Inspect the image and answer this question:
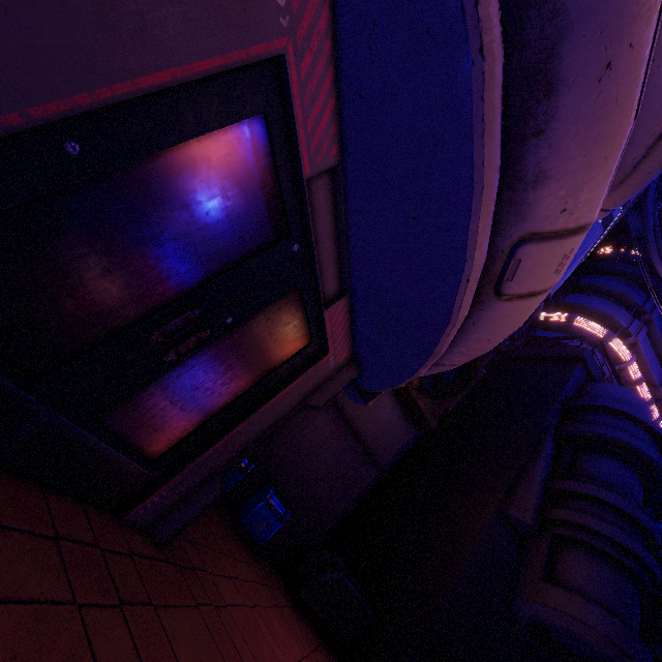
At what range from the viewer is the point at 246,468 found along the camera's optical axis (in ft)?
26.3

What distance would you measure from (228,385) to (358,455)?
8314mm

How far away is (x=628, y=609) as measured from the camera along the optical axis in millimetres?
7496

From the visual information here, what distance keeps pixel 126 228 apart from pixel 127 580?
255cm

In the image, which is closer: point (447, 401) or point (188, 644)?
point (188, 644)

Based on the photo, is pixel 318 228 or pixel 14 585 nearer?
pixel 14 585

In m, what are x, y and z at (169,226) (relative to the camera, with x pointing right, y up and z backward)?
(-0.99, 0.64, -2.02)

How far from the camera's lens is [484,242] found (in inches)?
84.7

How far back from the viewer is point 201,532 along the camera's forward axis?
16.6ft

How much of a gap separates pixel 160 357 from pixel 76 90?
1.61m

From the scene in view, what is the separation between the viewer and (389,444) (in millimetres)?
11047

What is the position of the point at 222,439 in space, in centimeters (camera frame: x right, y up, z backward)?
(-111, -111, -339)

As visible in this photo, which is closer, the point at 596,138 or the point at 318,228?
the point at 596,138

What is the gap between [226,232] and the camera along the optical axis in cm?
231

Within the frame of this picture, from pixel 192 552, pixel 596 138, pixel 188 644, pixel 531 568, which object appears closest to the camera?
pixel 596 138

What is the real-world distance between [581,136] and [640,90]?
0.58 meters

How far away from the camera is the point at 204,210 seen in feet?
6.95

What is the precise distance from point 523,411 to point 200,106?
1397 cm

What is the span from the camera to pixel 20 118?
129 cm

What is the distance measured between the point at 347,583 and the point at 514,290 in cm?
878

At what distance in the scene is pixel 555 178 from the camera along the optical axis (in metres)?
2.08

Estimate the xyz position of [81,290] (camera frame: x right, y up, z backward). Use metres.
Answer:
(-1.42, 0.23, -1.88)

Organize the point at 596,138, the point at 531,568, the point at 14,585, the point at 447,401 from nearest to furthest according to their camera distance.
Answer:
the point at 14,585 < the point at 596,138 < the point at 531,568 < the point at 447,401
